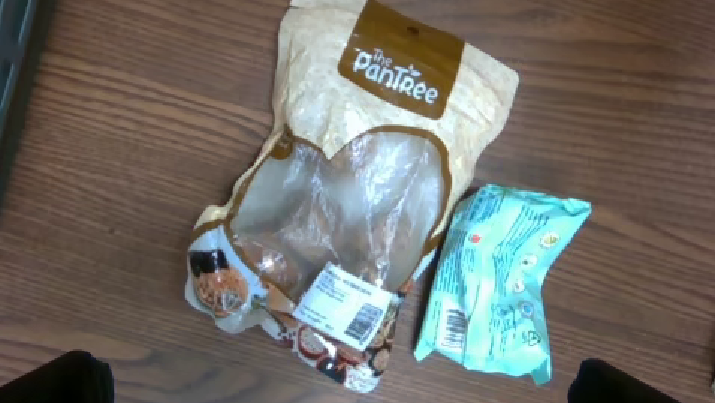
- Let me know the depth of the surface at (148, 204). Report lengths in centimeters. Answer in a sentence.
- The distance between the lens and the surface at (148, 204) is 29.7 centimeters.
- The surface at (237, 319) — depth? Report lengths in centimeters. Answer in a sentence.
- The surface at (237, 319) sits 27.4 centimeters from the camera.
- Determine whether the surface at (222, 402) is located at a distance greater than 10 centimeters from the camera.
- yes
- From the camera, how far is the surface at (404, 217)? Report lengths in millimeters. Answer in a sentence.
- The depth of the surface at (404, 217) is 293 millimeters.
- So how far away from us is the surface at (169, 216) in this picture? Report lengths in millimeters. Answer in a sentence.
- The range from the camera to the surface at (169, 216) is 298 millimeters.
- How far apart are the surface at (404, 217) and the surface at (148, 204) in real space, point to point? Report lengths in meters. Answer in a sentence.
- The surface at (404, 217) and the surface at (148, 204) are 0.158 meters apart.
